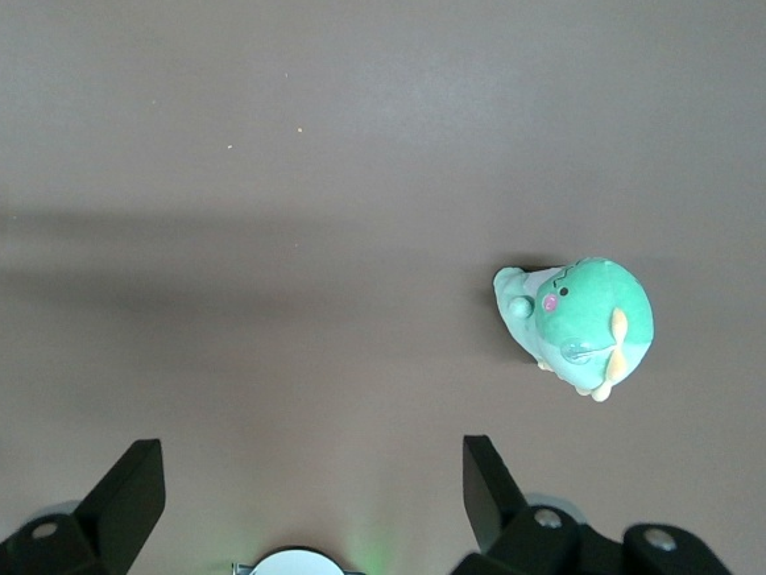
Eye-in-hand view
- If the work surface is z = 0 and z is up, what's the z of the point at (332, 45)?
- It's 0.0 in up.
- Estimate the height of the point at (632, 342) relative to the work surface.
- Its height is 7.2 in.
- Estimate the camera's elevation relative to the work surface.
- The camera is at 23.7 in.
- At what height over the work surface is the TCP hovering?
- The drop is 18.0 in.
